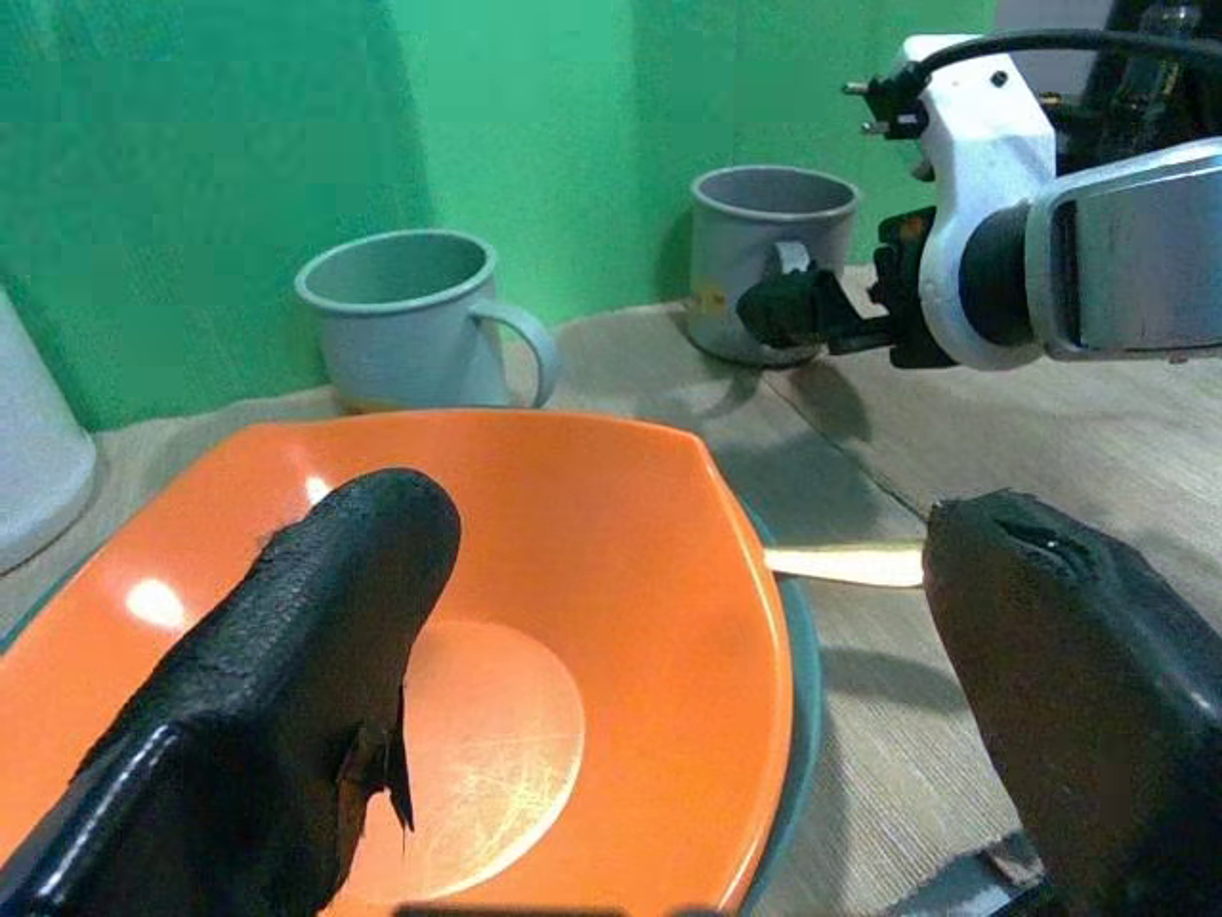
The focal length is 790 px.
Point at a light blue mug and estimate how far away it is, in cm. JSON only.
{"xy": [409, 310], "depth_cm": 30.2}
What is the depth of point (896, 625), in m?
0.265
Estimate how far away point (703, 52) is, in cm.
40.0
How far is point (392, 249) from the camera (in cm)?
36.5
